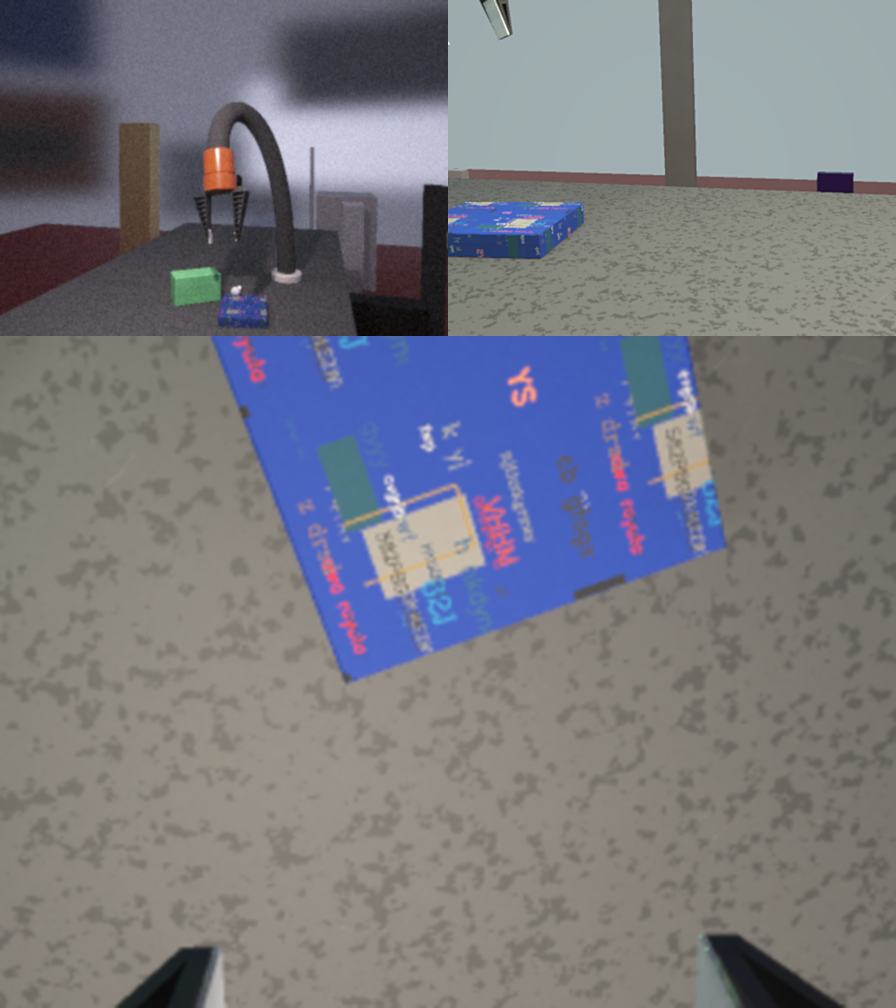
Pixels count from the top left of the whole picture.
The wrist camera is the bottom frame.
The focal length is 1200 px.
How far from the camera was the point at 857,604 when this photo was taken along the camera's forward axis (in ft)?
1.18

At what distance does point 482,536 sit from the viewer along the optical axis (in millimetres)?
299

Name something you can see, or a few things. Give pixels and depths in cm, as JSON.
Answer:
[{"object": "box", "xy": [459, 352], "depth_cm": 27.5}]

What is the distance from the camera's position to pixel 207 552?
30.8cm

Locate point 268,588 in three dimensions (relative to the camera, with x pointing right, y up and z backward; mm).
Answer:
(-48, 22, -317)

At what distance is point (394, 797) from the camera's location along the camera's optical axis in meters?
0.36

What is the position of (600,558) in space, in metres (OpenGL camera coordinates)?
(0.039, 0.029, -0.309)

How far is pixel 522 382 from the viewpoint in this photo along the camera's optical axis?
0.924ft

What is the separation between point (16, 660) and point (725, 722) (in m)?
0.21

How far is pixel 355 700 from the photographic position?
340mm

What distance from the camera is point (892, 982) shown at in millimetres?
446

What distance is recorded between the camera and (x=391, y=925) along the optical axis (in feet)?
1.26
